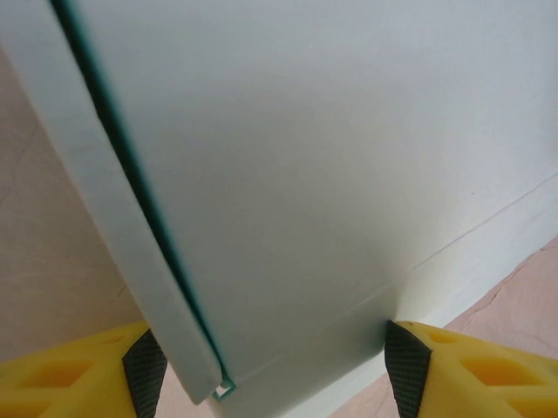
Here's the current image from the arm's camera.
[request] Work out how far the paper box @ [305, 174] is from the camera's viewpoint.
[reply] The paper box @ [305, 174] sits 66 mm from the camera.
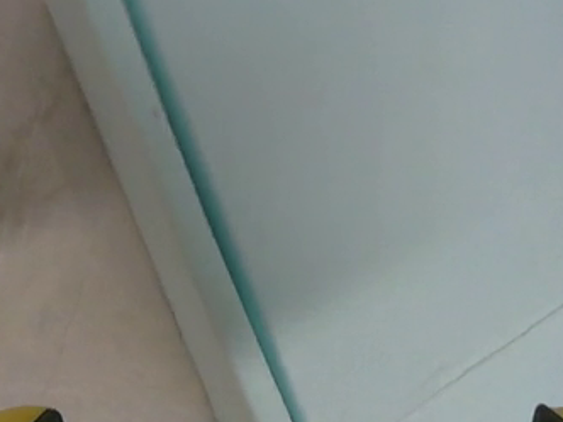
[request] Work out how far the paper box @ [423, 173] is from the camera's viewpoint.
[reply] The paper box @ [423, 173] sits 130 mm from the camera.
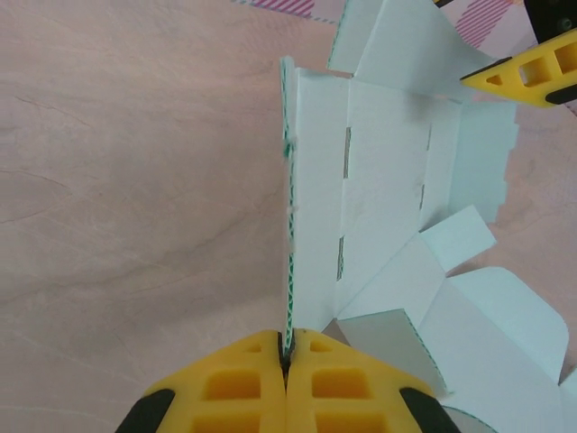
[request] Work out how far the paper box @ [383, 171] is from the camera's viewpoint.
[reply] The paper box @ [383, 171] sits 173 mm from the camera.
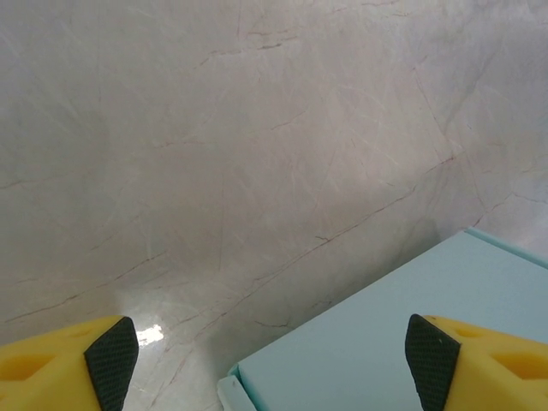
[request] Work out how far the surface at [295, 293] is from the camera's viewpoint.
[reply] The surface at [295, 293] sits 140 mm from the camera.
